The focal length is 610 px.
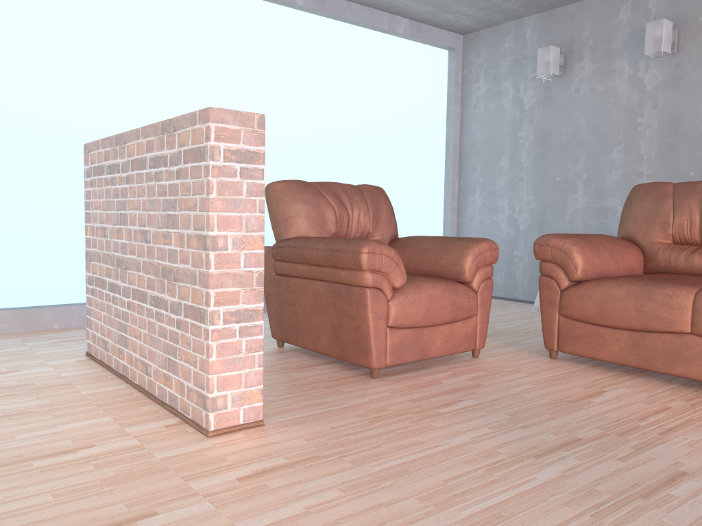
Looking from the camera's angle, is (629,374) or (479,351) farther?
(479,351)

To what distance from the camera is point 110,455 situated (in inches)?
71.3

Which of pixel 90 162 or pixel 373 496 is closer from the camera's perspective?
pixel 373 496

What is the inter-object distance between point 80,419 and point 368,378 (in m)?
1.19

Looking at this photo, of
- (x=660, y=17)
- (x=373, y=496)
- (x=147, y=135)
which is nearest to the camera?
(x=373, y=496)

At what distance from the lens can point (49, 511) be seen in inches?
57.6

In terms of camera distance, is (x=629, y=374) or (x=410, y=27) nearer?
(x=629, y=374)

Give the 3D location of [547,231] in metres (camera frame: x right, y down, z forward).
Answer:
(1.66, -0.27, 5.14)

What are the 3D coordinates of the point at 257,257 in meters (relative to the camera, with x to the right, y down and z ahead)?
(-0.31, -0.02, 2.04)

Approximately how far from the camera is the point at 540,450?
191 centimetres

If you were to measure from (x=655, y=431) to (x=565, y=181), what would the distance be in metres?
3.22

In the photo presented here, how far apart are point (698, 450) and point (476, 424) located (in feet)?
2.30

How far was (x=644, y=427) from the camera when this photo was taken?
2.14 metres

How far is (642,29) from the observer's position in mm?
4463

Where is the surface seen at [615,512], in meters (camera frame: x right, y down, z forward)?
(0.66, 0.62, 1.51)

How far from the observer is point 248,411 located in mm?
2057

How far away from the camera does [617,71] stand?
4.62 metres

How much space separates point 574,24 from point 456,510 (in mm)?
4492

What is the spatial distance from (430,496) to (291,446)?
51cm

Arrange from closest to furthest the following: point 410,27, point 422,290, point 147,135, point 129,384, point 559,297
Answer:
point 147,135, point 129,384, point 422,290, point 559,297, point 410,27

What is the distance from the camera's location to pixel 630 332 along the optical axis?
9.28ft

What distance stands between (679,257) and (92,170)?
3.00 meters

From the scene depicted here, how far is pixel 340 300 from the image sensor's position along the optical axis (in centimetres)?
278
